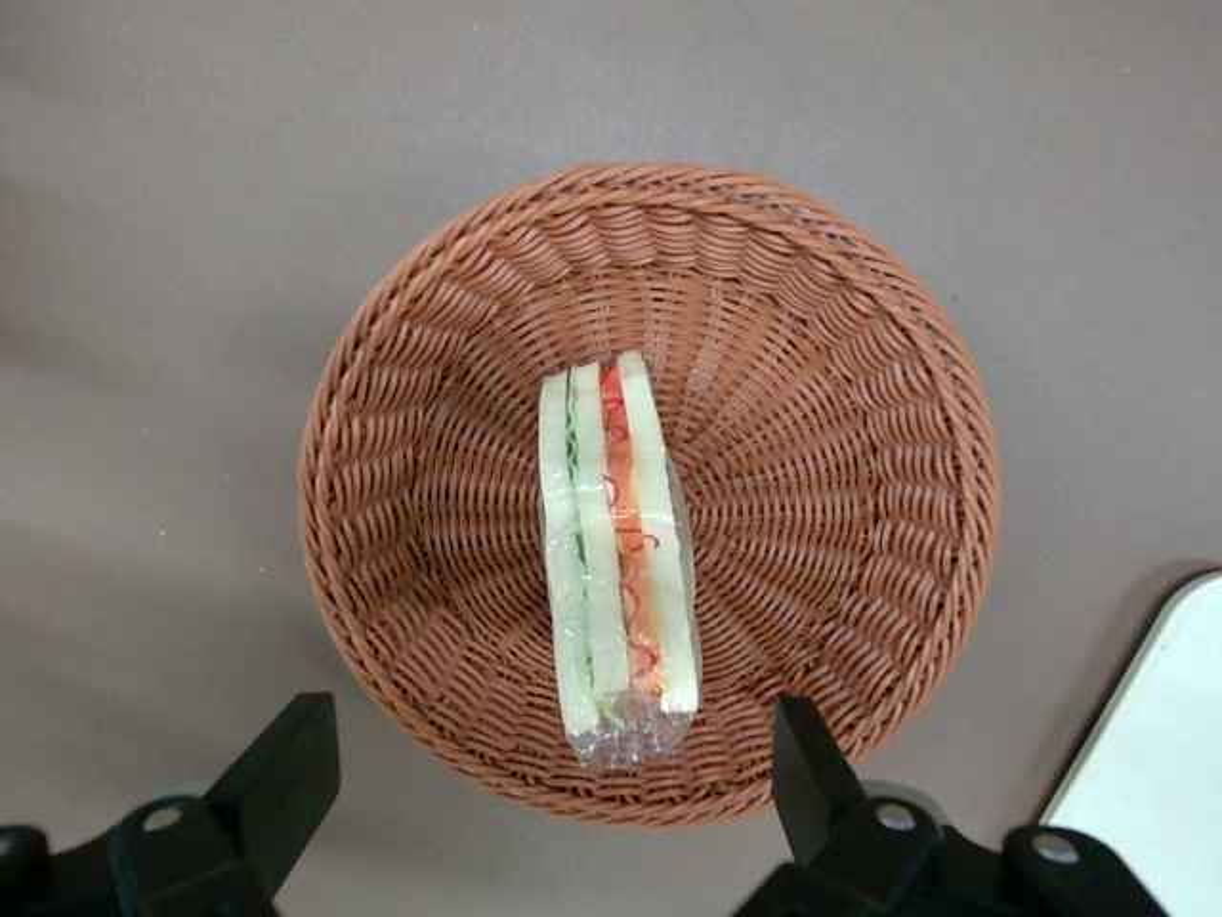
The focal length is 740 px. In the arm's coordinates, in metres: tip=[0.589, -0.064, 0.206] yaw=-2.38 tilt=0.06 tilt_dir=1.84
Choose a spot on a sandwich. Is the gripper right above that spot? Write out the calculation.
Sandwich: pixel (611, 554)
Going straight down, the gripper lands at: (589, 547)
Gap right in the picture ≈ 0.009 m
Gap up in the picture ≈ -0.003 m
Picture right, in the arm's axes = (cos(yaw), sin(yaw)) = (cos(-2.38), sin(-2.38)) = (-0.724, -0.690)
Picture up, in the arm's axes = (-sin(yaw), cos(yaw)) = (0.690, -0.724)
Move = gap right × picture right + gap up × picture up = 0.009 × (-0.724, -0.690) + (-0.003) × (0.690, -0.724) = (-0.009, -0.004) m
Goal = tip + move = (0.589, -0.064) + (-0.009, -0.004) = (0.580, -0.068) m
Length of the move = √((-0.009)² + (-0.004)²) = 0.010 m
Lined up (within 0.02 m)? 0.010 < 0.02, so yes
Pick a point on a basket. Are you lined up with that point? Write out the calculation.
Basket: pixel (839, 383)
Going straight down, the gripper lands at: (589, 547)
Gap right in the picture ≈ 0.110 m
Gap up in the picture ≈ 0.050 m
Picture right, in the arm's axes = (cos(yaw), sin(yaw)) = (cos(-2.38), sin(-2.38)) = (-0.724, -0.690)
Picture up, in the arm's axes = (-sin(yaw), cos(yaw)) = (0.690, -0.724)
Move = gap right × picture right + gap up × picture up = 0.110 × (-0.724, -0.690) + 0.050 × (0.690, -0.724) = (-0.045, -0.112) m
Goal = tip + move = (0.589, -0.064) + (-0.045, -0.112) = (0.544, -0.176) m
Length of the move = √((-0.045)² + (-0.112)²) = 0.121 m
Lined up (within 0.02 m)? 0.121 ≥ 0.02, so no
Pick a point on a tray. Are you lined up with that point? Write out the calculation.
Tray: pixel (1165, 767)
Going straight down, the gripper lands at: (589, 547)
Gap right in the picture ≈ 0.299 m
Gap up in the picture ≈ -0.156 m
Picture right, in the arm's axes = (cos(yaw), sin(yaw)) = (cos(-2.38), sin(-2.38)) = (-0.724, -0.690)
Picture up, in the arm's axes = (-sin(yaw), cos(yaw)) = (0.690, -0.724)
Move = gap right × picture right + gap up × picture up = 0.299 × (-0.724, -0.690) + (-0.156) × (0.690, -0.724) = (-0.324, -0.093) m
Goal = tip + move = (0.589, -0.064) + (-0.324, -0.093) = (0.265, -0.157) m
Length of the move = √((-0.324)² + (-0.093)²) = 0.337 m
Lined up (within 0.02 m)? 0.337 ≥ 0.02, so no
